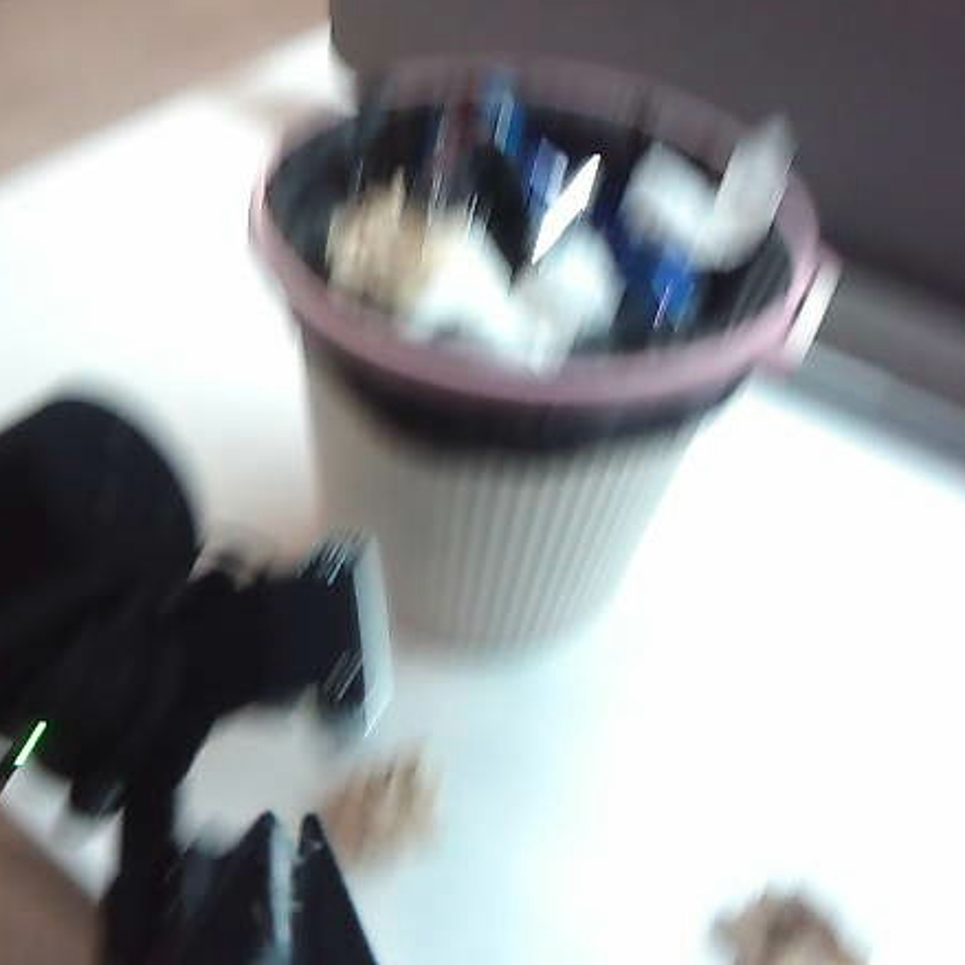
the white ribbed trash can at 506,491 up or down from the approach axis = Down.
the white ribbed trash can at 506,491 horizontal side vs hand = Right.
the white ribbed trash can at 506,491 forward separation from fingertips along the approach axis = 0.295 m.
